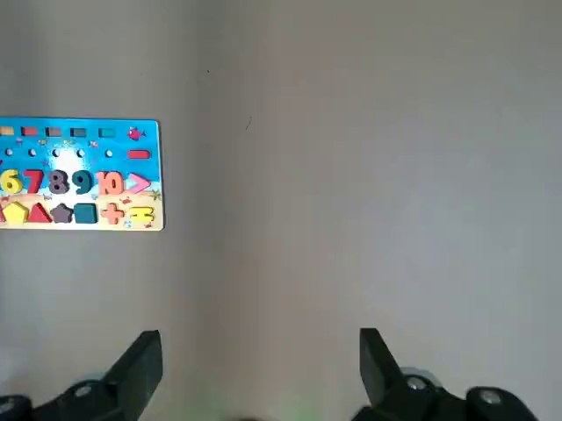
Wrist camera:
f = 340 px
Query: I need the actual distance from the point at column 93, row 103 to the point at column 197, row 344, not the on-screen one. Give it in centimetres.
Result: About 44cm
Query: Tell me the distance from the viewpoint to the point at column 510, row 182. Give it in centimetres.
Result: About 54cm
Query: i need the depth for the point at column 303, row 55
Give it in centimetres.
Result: About 51cm
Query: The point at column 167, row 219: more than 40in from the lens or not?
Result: No
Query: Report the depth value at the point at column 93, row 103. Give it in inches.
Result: About 21in
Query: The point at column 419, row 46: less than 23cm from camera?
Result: No
